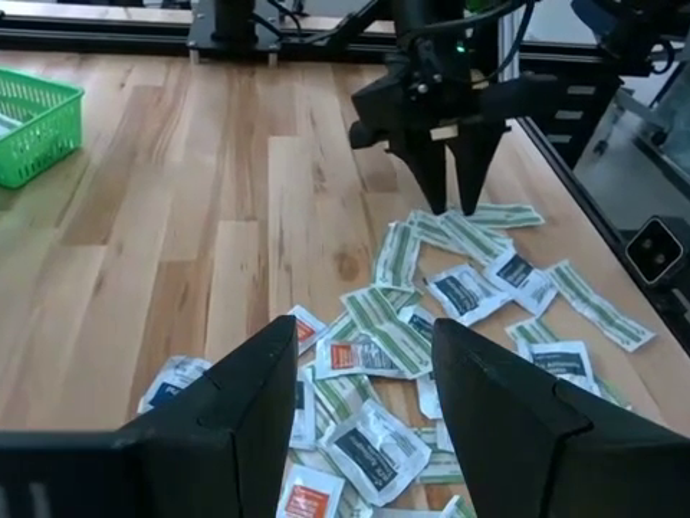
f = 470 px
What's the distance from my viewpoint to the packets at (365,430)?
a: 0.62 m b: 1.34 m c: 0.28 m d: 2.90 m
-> c
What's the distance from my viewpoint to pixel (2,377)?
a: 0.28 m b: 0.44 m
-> a
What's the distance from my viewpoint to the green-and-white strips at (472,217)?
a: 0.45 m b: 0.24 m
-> a
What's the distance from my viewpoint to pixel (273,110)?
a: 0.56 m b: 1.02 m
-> a
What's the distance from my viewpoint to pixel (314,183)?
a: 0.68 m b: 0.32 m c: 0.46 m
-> c
